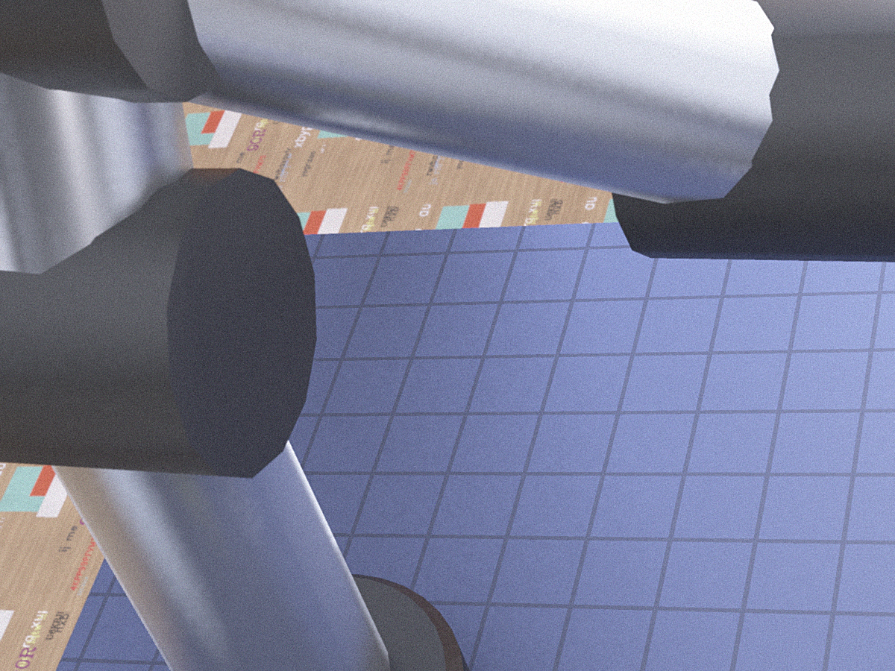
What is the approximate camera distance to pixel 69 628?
6.156ft

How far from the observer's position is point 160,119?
47.7 centimetres

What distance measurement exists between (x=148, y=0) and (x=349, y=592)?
0.616 feet

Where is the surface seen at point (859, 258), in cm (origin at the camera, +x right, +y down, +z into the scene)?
(10.3, -1.9, 54.4)

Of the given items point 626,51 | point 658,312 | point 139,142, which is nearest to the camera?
point 139,142

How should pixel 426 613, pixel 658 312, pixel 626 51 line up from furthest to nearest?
pixel 658 312, pixel 426 613, pixel 626 51

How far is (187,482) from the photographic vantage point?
510 mm

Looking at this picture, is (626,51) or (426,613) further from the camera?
(426,613)

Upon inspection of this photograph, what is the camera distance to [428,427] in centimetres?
71.9

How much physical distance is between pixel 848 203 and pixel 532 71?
8.6 cm

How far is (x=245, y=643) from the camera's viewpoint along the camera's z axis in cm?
54.8

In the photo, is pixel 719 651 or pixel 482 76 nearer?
pixel 482 76

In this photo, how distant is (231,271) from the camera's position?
0.485m

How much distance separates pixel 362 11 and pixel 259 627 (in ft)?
0.534

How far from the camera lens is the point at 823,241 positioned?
1.752ft

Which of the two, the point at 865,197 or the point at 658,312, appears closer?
the point at 865,197

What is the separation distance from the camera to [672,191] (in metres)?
0.530

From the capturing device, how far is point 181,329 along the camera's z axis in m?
0.466

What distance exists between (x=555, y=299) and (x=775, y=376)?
90 millimetres

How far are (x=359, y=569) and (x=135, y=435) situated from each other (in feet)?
0.712

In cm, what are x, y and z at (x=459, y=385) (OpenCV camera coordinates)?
(0.4, 1.7, 72.9)

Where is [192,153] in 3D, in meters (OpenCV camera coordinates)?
(-0.273, -0.195, 2.328)
